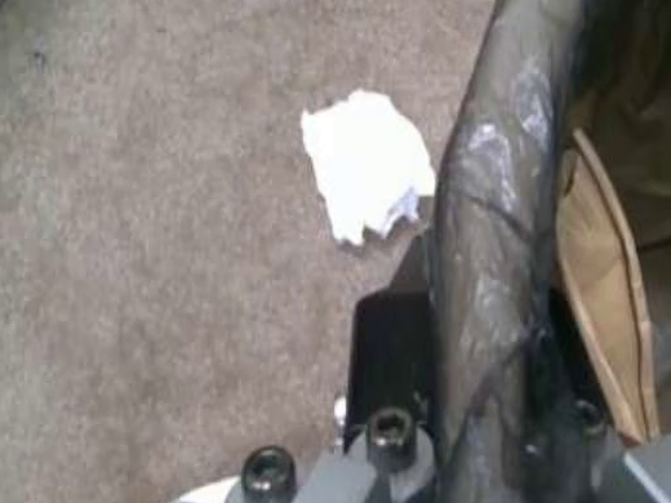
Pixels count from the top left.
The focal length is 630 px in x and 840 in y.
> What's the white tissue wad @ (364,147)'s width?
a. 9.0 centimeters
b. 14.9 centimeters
a
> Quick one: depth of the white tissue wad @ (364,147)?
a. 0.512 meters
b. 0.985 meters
a
